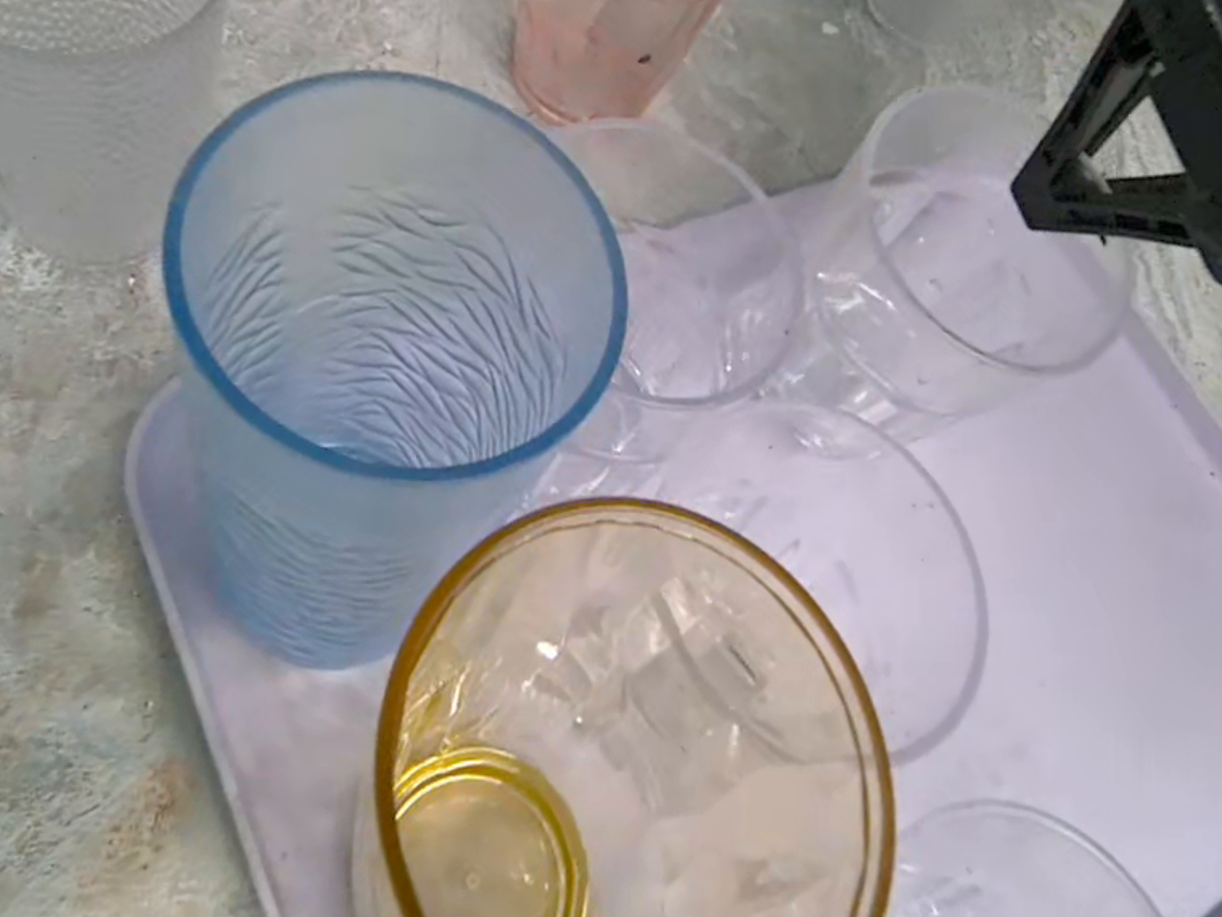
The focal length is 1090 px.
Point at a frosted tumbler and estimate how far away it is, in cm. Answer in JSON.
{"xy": [357, 468], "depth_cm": 17.5}
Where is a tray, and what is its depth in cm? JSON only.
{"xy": [1184, 710], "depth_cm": 37.1}
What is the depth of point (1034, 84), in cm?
51.6
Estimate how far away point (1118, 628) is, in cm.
37.9
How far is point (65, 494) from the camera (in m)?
0.303
